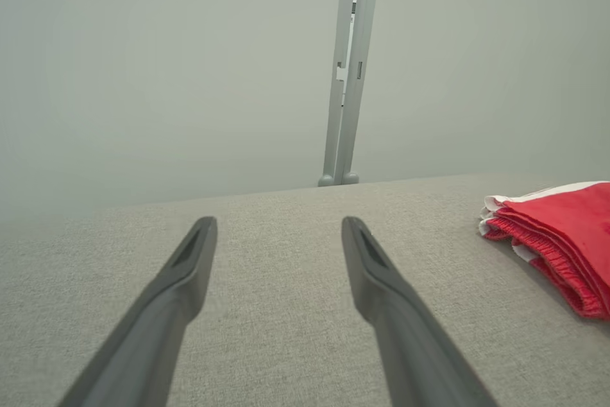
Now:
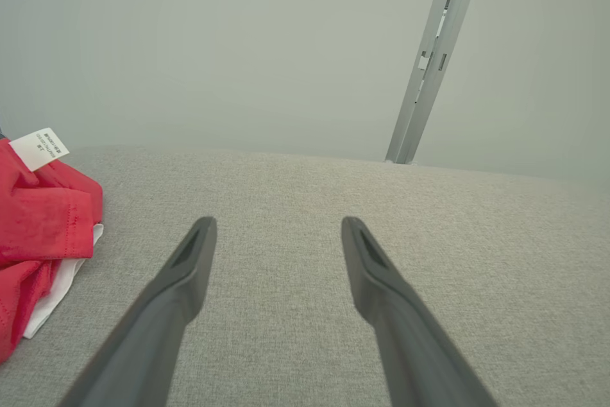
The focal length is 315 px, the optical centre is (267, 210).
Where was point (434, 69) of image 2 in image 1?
[353, 78]
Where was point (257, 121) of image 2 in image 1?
[180, 157]
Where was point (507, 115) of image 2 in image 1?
[431, 113]
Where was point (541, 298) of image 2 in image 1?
[506, 346]
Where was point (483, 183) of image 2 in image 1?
[420, 196]
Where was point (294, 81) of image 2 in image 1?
[211, 110]
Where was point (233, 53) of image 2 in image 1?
[137, 89]
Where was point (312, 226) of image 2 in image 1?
[230, 305]
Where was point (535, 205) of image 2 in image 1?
[476, 214]
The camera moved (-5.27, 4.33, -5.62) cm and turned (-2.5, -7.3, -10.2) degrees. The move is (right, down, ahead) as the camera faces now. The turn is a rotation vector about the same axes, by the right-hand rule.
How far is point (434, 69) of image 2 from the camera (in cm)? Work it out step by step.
In image 1: (353, 78)
Lens distortion: small
Corrected for the turn = (353, 78) rotated by (2.5, 7.3, 10.2) degrees = (425, 77)
Disparity in x = 425 − 434 = -9 px, too small to triangulate
Depth ≈ 69.8 cm
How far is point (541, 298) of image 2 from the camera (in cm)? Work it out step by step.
In image 1: (506, 346)
Lens distortion: too large to triangulate
Depth ≈ 25.3 cm
